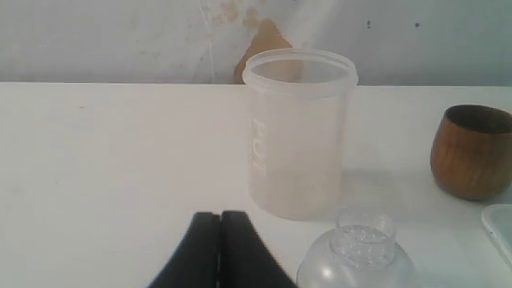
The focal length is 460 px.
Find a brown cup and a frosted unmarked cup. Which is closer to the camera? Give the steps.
Brown cup: pixel (471, 151), depth ~ 40.7 cm
Frosted unmarked cup: pixel (299, 88), depth ~ 35.2 cm
Compare the depths: 35.2 < 40.7
Closer: frosted unmarked cup
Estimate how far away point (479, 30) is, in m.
0.674
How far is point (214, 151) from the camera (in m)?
0.531
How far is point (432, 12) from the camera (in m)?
0.665
